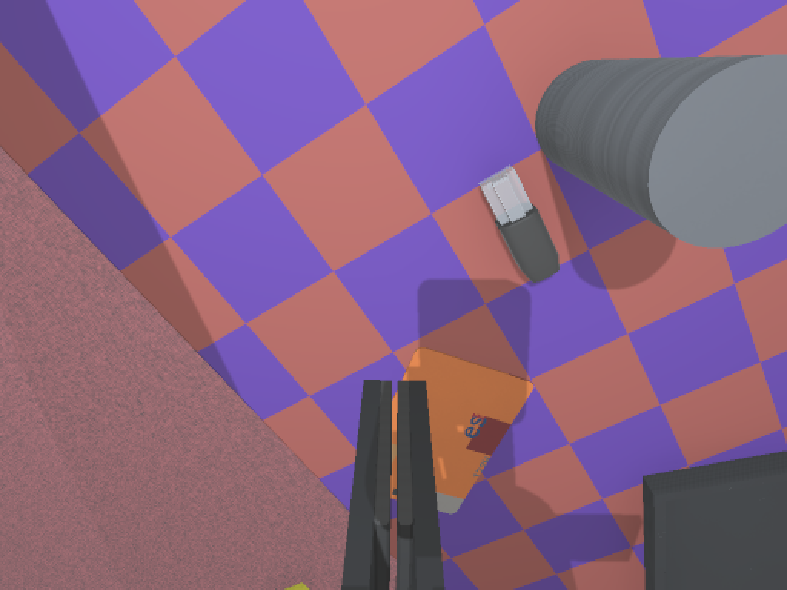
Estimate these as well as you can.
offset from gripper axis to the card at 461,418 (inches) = 1 to the right, 3 down
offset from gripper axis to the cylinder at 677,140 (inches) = 2 to the right, 2 up
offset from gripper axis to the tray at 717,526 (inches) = 6 to the right, 6 down
